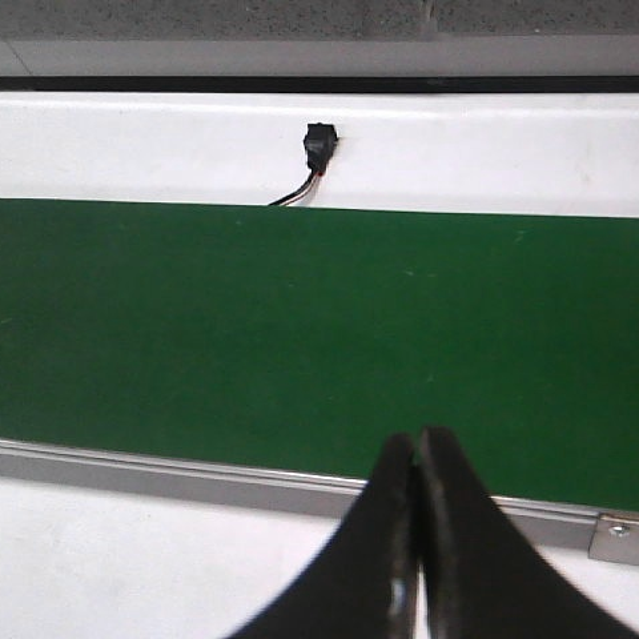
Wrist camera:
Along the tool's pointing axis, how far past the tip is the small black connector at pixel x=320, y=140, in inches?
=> 15.3 inches in the pointing direction.
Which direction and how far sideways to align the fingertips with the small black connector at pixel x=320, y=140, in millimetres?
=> 73 millimetres left.
